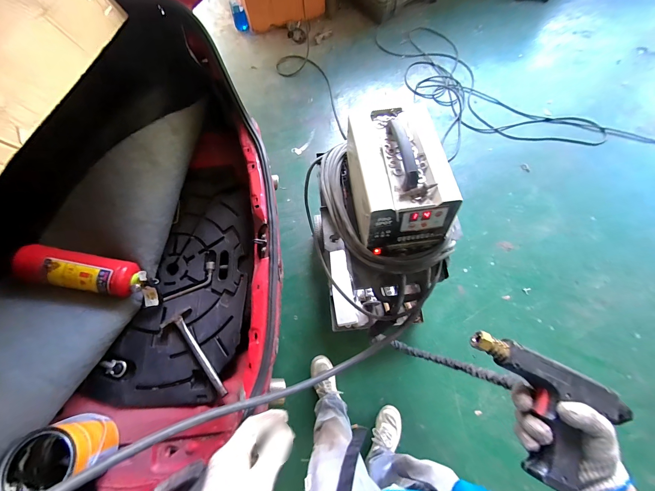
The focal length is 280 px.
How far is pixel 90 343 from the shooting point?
813 millimetres

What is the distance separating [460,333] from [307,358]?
0.738 metres

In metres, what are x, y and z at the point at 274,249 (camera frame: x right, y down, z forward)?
(-0.156, 0.010, 0.818)

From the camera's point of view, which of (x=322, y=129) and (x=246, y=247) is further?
(x=322, y=129)

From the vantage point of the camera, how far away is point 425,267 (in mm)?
737

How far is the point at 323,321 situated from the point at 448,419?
0.675 metres

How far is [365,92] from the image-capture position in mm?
2066

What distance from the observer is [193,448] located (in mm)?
796

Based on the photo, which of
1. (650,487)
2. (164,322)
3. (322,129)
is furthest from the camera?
(322,129)

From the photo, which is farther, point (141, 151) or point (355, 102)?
point (355, 102)

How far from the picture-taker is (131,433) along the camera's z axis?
0.801 meters

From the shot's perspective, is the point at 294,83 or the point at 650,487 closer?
the point at 650,487

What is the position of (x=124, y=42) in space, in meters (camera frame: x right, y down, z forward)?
(-0.586, -0.587, 0.805)

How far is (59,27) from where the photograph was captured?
1.914 feet

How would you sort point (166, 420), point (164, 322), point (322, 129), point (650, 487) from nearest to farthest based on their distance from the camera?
point (166, 420) → point (164, 322) → point (650, 487) → point (322, 129)

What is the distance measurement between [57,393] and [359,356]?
0.810 meters

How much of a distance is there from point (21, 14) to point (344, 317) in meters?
1.229

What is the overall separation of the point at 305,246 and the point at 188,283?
0.683 meters

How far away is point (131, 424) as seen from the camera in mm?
810

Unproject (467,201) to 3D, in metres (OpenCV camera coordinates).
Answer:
(0.803, -0.256, 1.602)

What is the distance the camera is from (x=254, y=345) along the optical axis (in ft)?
2.399

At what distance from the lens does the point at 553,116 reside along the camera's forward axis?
2.170 meters

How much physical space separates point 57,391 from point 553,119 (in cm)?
316.4
